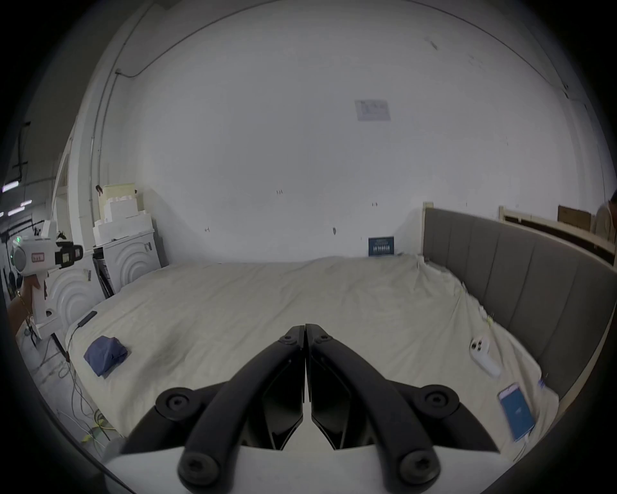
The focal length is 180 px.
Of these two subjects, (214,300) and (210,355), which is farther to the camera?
(214,300)

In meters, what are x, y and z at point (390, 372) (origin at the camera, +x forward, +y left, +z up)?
(0.336, -0.193, -0.294)

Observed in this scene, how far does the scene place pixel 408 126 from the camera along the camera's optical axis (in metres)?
0.919

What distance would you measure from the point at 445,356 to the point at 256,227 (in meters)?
1.244

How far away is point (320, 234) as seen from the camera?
120.3 cm

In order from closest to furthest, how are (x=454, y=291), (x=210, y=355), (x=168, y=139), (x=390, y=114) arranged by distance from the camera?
(x=210, y=355) → (x=454, y=291) → (x=390, y=114) → (x=168, y=139)

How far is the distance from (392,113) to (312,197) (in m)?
0.809

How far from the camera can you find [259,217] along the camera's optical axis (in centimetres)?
123.0

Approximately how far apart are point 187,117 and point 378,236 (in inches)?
72.35

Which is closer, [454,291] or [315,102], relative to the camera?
[454,291]

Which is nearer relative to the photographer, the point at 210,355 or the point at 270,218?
the point at 210,355

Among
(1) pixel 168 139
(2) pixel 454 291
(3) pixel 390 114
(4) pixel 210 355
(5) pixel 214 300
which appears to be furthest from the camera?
(1) pixel 168 139

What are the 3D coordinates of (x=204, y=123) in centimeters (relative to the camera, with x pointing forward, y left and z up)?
(107.9, 82.6, 99.2)

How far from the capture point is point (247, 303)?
70.8 cm

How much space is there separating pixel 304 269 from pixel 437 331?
2.481 feet

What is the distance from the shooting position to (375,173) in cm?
104.8

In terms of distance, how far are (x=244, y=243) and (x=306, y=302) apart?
0.805 meters

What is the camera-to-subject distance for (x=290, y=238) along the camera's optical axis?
123.8 centimetres

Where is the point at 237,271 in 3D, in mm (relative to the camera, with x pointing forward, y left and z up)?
(1086, 444, -152)

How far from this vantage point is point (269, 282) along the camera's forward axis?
0.895m

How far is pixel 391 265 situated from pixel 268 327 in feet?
2.307

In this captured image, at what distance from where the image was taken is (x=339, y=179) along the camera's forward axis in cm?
109.2

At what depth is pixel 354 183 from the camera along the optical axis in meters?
1.085
